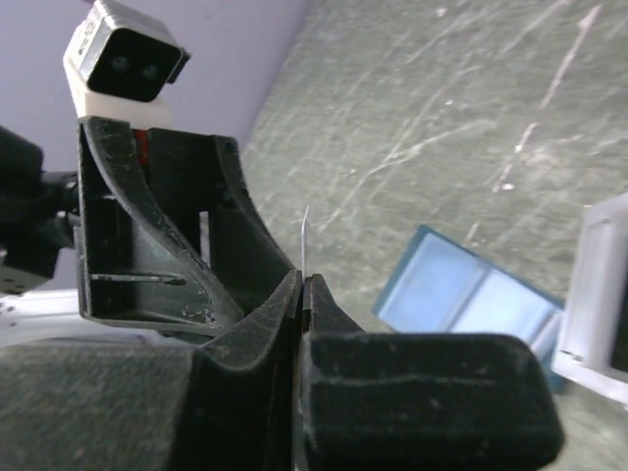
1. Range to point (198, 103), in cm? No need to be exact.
Approx. 69 centimetres
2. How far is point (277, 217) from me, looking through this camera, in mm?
Approx. 602 millimetres
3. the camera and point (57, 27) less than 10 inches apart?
No
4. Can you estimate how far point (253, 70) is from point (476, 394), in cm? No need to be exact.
Approx. 78 centimetres
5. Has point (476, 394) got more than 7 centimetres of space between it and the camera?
No
